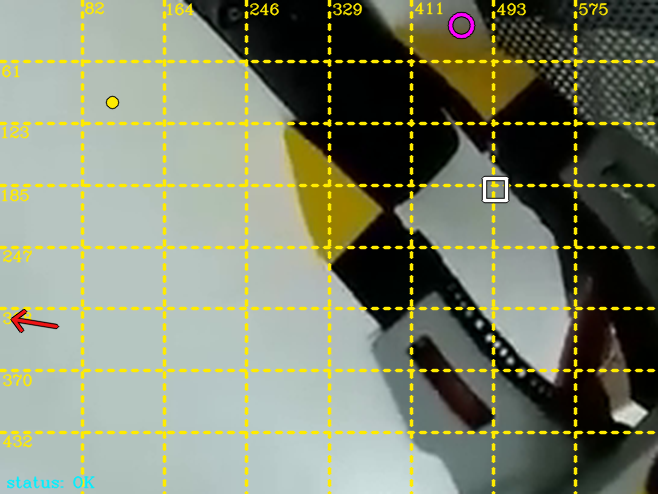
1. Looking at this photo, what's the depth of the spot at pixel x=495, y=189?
20.1 centimeters.
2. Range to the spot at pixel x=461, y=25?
15.8 centimeters.
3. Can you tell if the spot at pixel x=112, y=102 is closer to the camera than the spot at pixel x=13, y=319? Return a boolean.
True
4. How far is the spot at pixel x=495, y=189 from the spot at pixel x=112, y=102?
14.9 centimeters.
